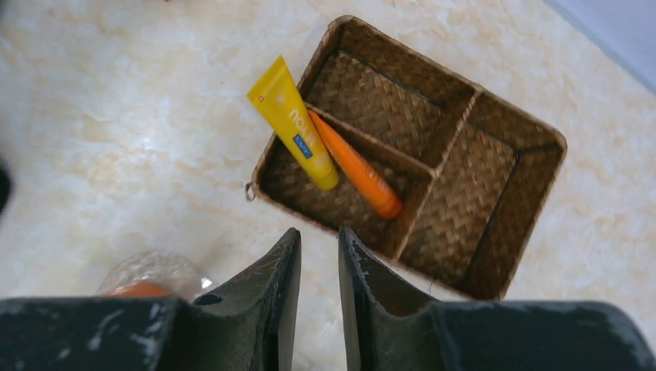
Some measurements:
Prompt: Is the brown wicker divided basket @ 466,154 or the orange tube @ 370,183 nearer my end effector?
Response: The orange tube

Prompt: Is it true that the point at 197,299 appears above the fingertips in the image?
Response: No

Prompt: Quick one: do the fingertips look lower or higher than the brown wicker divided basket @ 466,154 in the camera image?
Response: Lower

